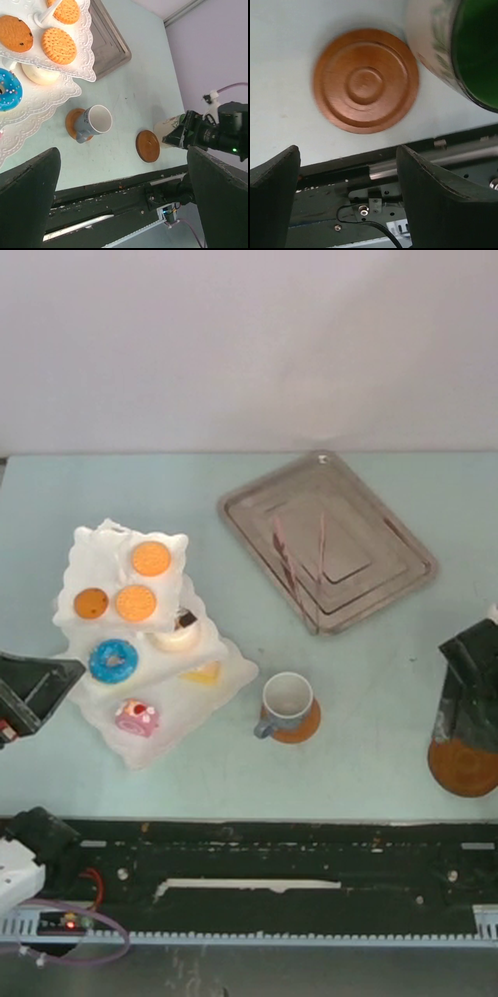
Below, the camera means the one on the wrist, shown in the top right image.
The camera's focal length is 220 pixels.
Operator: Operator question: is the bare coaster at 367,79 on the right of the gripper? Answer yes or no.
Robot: yes
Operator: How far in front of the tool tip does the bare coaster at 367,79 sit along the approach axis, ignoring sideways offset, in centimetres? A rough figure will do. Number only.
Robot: 10
